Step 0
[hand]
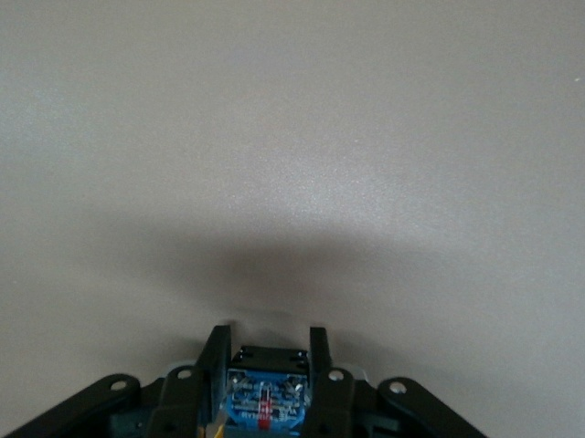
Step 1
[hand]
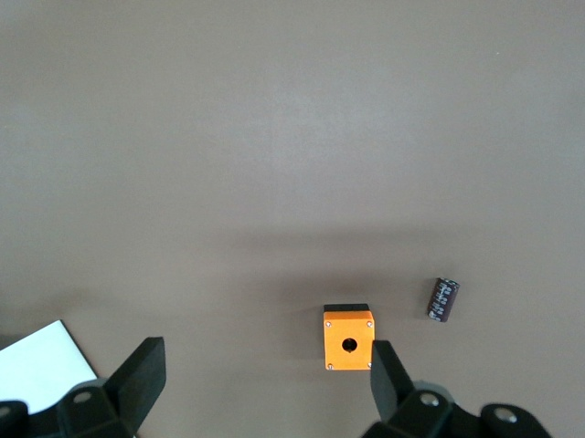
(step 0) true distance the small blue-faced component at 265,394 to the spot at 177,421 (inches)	2.2
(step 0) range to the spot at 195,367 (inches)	4.8
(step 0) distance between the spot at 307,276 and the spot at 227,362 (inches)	2.1
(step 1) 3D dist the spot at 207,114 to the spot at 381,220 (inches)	12.3
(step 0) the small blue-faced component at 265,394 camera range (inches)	5.5
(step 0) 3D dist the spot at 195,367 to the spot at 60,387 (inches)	4.0
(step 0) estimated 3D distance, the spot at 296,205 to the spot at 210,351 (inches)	3.0
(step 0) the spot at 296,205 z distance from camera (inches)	6.7
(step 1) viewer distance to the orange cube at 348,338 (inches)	20.8
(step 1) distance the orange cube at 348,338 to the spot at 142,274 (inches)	13.8
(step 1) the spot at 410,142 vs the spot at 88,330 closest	spot at 410,142
